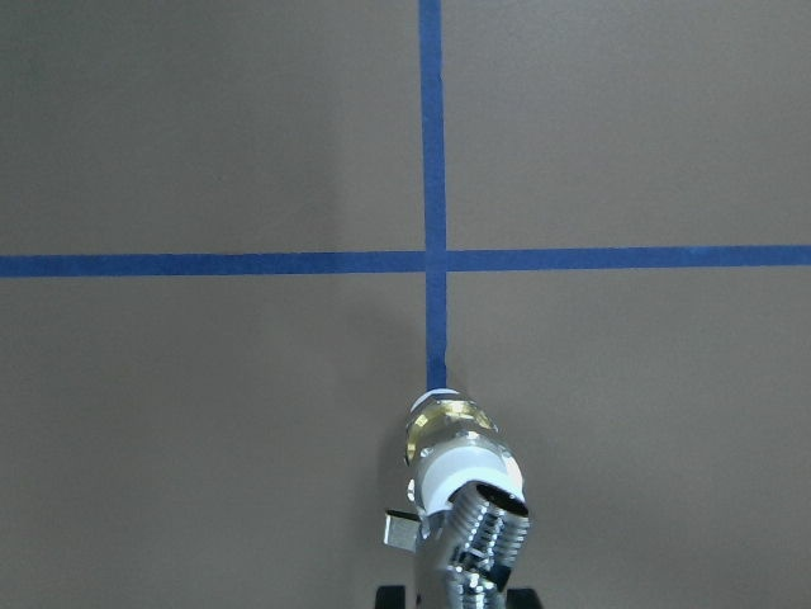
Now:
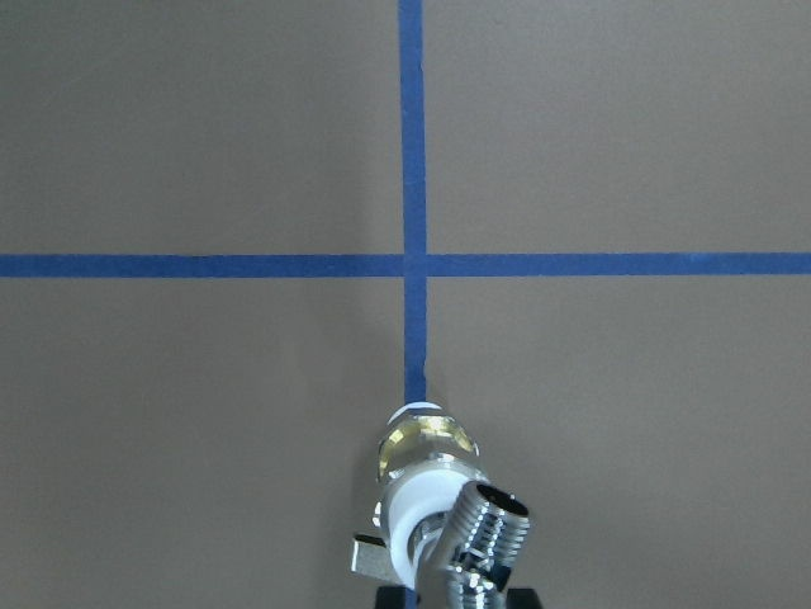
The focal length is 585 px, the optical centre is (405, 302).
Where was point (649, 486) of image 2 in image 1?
[655, 465]
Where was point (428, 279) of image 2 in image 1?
[448, 274]
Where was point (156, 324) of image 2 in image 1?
[195, 318]
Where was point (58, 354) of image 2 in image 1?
[103, 348]
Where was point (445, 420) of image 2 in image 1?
[466, 404]
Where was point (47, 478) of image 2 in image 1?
[92, 465]
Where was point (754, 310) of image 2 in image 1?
[751, 299]
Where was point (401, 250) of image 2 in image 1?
[422, 247]
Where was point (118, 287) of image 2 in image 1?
[159, 284]
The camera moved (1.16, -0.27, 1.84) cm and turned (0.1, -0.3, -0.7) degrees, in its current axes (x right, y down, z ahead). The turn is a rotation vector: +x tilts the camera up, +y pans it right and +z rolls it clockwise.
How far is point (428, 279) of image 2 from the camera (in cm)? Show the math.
In image 1: (448, 274)
Lens distortion: small
With the camera's turn undone = (448, 274) rotated by (-0.1, 0.3, 0.7) degrees = (451, 276)
Shift in x = 451 − 428 = 23 px
Pixels from centre = 451 − 405 = 46 px
Depth = (focal length × move right − pixels from centre × move ahead) ÷ shift = (585 × 1.16 − 46 × 1.84) ÷ 23 = (678.6 − 84.64) ÷ 23 = 593.96 ÷ 23 = 25.8 cm
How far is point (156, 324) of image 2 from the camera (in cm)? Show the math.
In image 1: (195, 318)
Lens distortion: small
With the camera's turn undone = (195, 318) rotated by (-0.1, 0.3, 0.7) degrees = (198, 316)
Shift in x = 198 − 156 = 42 px
Pixels from centre = 198 − 405 = -207 px
Depth = (focal length × move right − pixels from centre × move ahead) ÷ shift = (585 × 1.16 − (-207) × 1.84) ÷ 42 = (678.6 − (-380.88)) ÷ 42 = 1059.48 ÷ 42 = 25.2 cm
